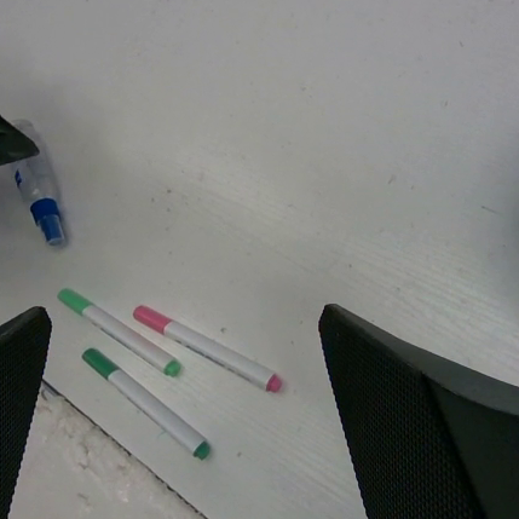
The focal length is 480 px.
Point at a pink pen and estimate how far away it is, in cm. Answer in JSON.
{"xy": [254, 373], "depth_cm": 32.5}
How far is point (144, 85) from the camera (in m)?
0.43
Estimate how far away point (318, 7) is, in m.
0.38
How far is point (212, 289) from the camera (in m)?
0.36
